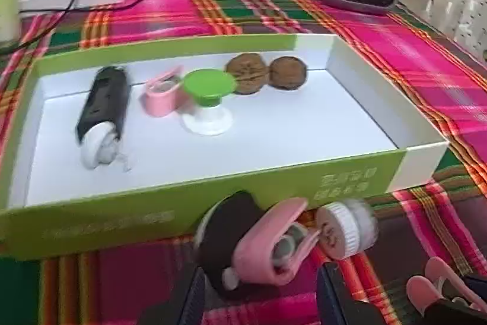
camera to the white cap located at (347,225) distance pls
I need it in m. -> 0.157 m
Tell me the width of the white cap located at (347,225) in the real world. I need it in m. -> 0.027 m
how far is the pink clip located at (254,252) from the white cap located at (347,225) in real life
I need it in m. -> 0.044 m
